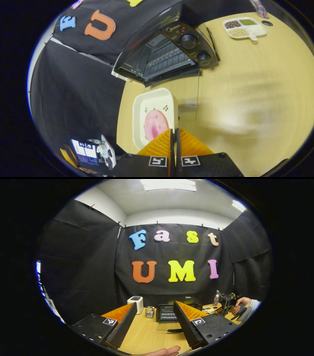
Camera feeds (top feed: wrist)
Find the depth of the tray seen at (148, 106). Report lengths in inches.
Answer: Approx. 8.5 inches
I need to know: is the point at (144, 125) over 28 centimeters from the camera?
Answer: No
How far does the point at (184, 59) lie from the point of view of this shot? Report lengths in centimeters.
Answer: Approx. 29.9 centimeters
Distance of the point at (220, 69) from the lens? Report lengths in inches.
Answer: Approx. 9.4 inches
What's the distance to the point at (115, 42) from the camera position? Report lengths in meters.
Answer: Approx. 0.626 meters
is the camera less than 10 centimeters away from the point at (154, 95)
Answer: No
